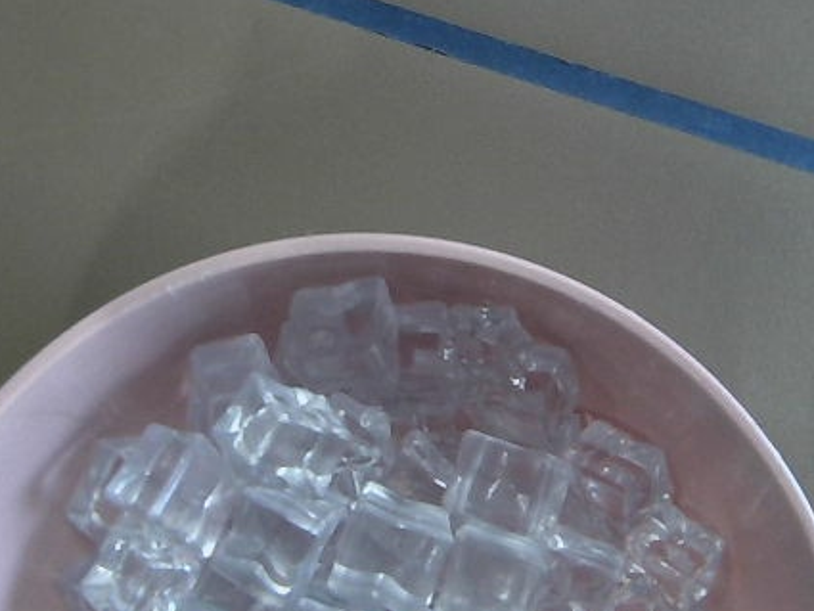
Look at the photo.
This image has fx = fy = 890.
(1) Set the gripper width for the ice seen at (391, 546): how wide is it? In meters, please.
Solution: Roughly 0.026m.
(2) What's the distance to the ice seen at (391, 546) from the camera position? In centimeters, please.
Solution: Roughly 21.6cm.
